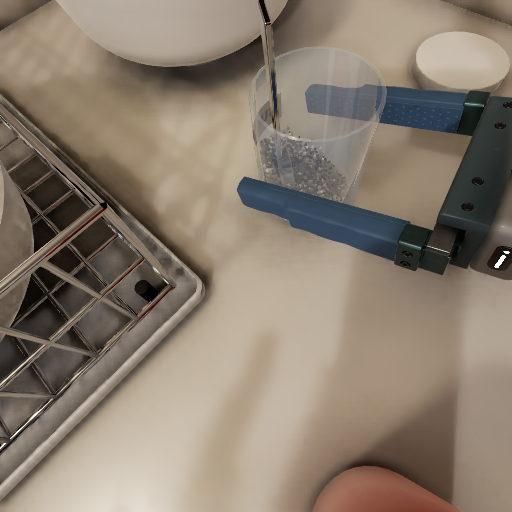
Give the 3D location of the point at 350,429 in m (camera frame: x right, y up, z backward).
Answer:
(0.053, -0.098, -0.187)

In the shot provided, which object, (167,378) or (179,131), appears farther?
(179,131)

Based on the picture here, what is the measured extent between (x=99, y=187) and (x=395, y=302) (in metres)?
0.232

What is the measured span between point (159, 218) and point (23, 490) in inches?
7.33

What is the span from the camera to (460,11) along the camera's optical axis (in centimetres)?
33.0

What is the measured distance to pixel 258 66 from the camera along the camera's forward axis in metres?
0.322

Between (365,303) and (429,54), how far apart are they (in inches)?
9.28

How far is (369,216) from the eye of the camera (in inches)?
6.47

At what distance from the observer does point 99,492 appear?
185mm

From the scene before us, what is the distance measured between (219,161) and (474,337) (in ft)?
0.726

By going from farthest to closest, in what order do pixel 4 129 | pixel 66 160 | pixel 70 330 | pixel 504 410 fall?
pixel 4 129 > pixel 66 160 > pixel 70 330 > pixel 504 410

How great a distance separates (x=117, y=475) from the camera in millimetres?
188

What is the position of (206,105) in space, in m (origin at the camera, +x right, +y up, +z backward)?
(-0.046, 0.139, -0.306)

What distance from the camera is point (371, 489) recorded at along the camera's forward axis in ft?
0.429

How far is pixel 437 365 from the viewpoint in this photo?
0.197 m

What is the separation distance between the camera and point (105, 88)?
329 millimetres

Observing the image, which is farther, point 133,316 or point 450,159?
point 450,159

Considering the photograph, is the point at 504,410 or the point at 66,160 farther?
the point at 66,160

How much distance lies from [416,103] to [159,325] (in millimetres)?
211

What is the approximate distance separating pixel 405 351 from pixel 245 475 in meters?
0.117

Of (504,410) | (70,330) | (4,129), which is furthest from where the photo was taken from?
(4,129)

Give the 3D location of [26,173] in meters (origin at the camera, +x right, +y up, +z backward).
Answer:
(-0.198, 0.071, -0.286)

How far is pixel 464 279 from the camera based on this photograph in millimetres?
217
